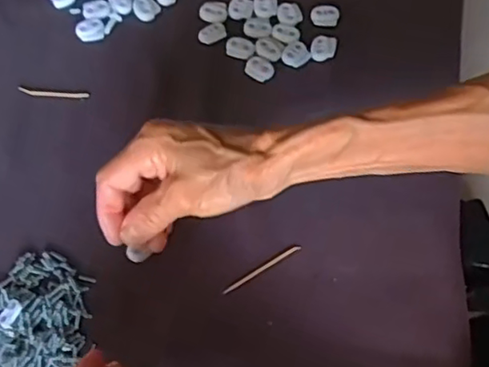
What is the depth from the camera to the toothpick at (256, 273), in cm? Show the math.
Opposite edges: (222, 293), (299, 245)
Real size across the line of sight ≈ 6.1 cm
Apparent size = sqrt((299 - 222)^2 + (293 - 245)^2) = 91 px
Focal length ≈ 610 px
Depth = focal length * real size / apparent size = 610 * 6.1 / 91 = 40.9 cm
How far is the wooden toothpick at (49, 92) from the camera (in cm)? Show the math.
Opposite edges: (18, 89), (90, 96)
Real size across the line of sight ≈ 5.6 cm
Apparent size = sqrt((90 - 18)^2 + (96 - 89)^2) = 72 px
Depth = focal length * real size / apparent size = 610 * 5.6 / 72 = 47.4 cm
